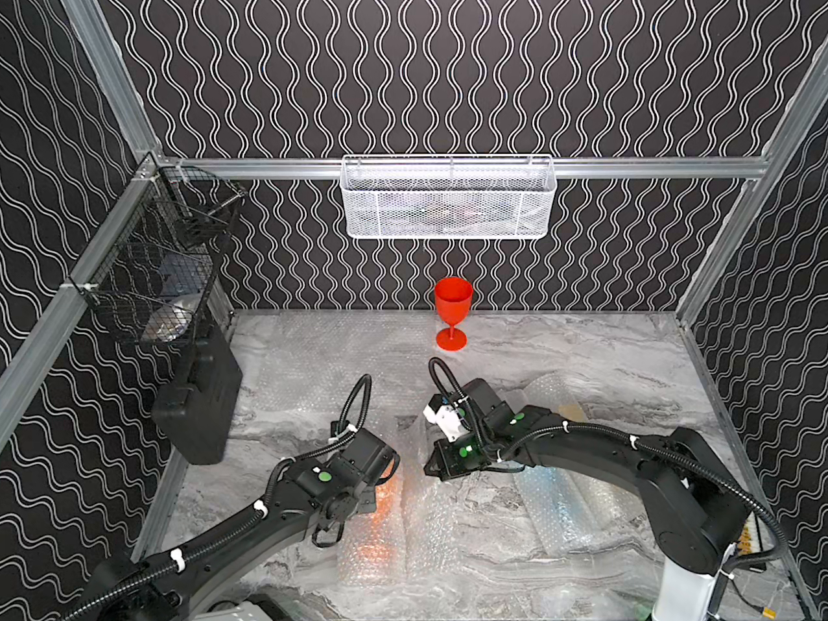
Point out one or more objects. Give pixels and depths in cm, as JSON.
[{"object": "bubble wrapped blue glass", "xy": [571, 513], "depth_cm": 81.7}, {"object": "black speaker box", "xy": [196, 406], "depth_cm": 83.6}]
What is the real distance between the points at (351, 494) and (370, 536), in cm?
22.6
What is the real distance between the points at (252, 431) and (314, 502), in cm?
51.5
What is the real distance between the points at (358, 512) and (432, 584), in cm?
19.9
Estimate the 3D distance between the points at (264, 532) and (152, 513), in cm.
59.6
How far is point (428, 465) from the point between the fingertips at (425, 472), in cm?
2.4
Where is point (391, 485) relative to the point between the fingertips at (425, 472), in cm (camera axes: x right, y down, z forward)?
-5.9, 1.9, -2.5
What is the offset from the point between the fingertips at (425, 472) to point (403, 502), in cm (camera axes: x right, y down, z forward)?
-3.9, 5.4, -0.6
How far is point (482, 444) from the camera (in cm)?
72.9
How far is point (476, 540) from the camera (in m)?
0.878
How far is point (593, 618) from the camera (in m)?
0.801
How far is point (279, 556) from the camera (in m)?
0.862
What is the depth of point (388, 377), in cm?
110.4
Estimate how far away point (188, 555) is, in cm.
45.2
